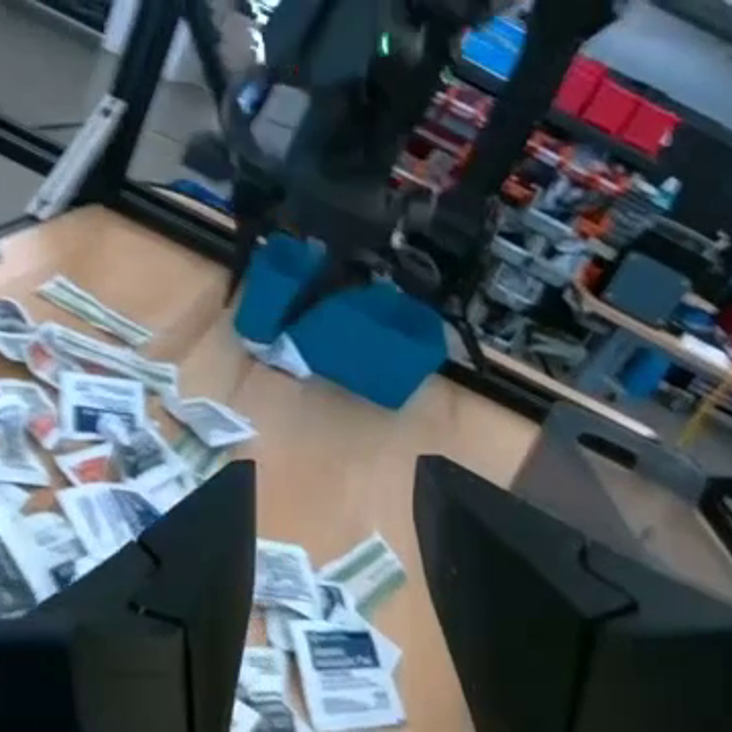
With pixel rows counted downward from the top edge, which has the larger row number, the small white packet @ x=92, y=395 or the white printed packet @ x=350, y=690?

The white printed packet.

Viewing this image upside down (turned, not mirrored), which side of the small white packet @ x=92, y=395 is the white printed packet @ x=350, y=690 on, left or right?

Left.

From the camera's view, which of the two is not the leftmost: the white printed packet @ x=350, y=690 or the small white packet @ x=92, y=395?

The white printed packet.

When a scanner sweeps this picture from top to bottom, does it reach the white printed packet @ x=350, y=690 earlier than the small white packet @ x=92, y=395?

No.

